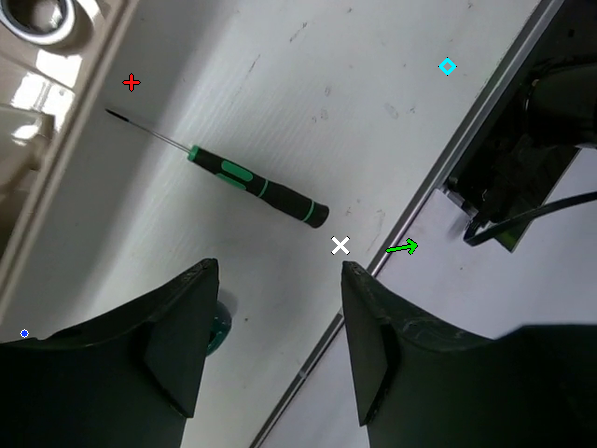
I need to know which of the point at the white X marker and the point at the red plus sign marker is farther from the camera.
The point at the white X marker, by depth.
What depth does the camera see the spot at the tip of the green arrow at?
Close to 29.9 cm.
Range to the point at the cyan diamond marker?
26.5 cm, roughly.
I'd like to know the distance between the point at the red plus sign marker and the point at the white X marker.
approx 17.5 cm
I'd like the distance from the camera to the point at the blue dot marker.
Approximately 22.1 cm.
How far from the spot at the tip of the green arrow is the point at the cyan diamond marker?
I'd say 13.6 cm.
